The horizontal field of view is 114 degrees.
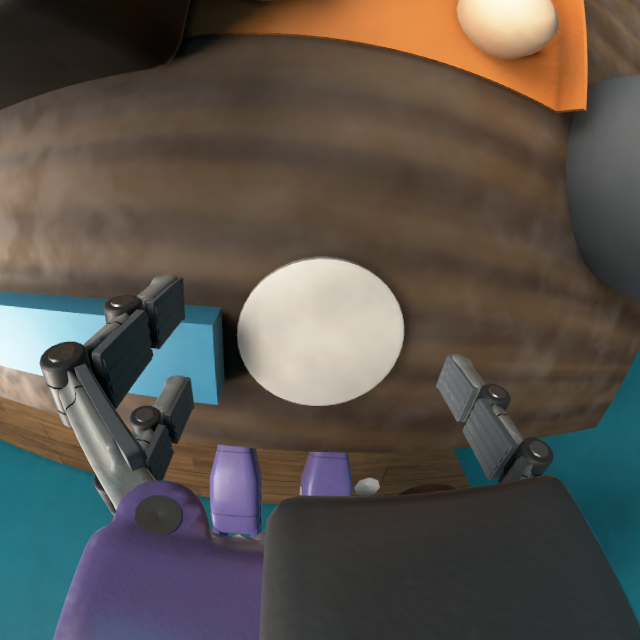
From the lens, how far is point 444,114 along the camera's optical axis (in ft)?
0.50

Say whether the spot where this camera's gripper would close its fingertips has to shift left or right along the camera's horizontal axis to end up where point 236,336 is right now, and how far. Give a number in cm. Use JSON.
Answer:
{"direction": "left", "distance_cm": 5.5}

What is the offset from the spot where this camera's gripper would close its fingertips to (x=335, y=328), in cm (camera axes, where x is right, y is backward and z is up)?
(1.0, -5.0, 1.5)

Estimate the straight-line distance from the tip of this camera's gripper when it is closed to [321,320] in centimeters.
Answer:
5.1

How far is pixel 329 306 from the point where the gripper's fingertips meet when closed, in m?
0.05

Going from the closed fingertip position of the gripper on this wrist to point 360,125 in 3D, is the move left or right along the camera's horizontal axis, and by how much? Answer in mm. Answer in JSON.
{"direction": "right", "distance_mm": 23}

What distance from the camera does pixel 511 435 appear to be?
0.10m

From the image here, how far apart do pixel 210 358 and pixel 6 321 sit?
0.590 ft

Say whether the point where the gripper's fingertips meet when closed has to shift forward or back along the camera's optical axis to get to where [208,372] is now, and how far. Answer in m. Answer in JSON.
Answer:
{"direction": "forward", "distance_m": 0.038}

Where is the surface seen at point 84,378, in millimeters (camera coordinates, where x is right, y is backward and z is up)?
(-57, -62, -14)

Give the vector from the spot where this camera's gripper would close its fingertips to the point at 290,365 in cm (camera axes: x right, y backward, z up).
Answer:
(-1.9, -6.1, -1.1)

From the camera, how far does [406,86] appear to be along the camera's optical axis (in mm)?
145

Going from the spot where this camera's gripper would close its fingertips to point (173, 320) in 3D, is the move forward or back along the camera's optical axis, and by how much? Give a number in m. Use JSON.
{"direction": "back", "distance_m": 0.028}

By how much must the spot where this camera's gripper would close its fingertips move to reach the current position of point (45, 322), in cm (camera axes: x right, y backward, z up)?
(-19.3, -1.5, 1.8)

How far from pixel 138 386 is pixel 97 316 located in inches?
2.21

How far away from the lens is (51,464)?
4.700 feet

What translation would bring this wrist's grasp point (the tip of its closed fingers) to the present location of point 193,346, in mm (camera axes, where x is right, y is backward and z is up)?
(-75, -29, 4)

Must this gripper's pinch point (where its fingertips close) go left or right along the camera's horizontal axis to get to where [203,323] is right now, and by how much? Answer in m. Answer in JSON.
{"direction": "left", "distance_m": 0.067}

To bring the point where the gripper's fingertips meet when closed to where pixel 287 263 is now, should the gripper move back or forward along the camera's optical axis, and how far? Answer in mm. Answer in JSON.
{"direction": "forward", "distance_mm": 36}
